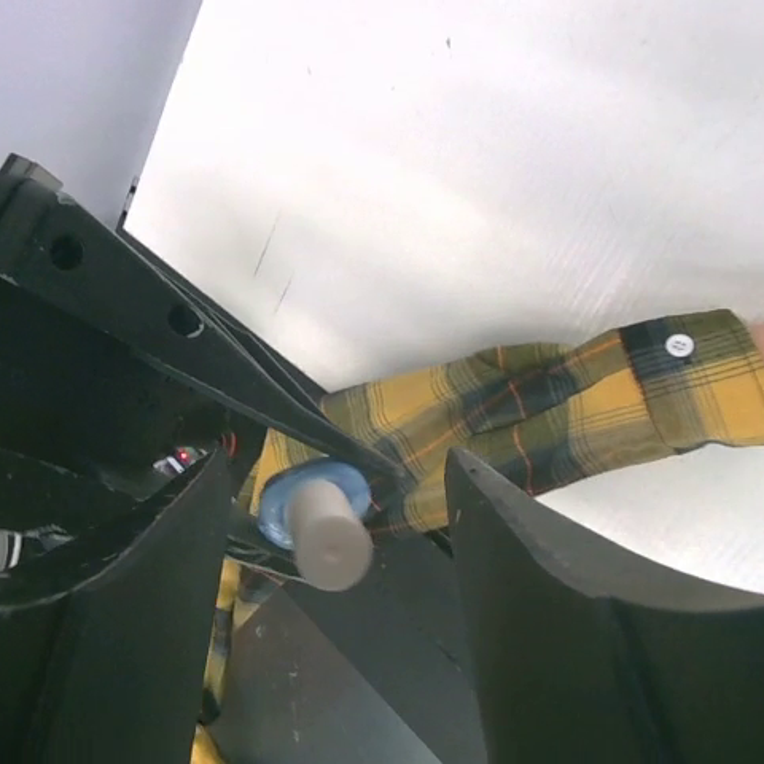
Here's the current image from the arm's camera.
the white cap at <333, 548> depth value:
14.0cm
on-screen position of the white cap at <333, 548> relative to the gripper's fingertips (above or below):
Below
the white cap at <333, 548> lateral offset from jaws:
Left by 0.1cm
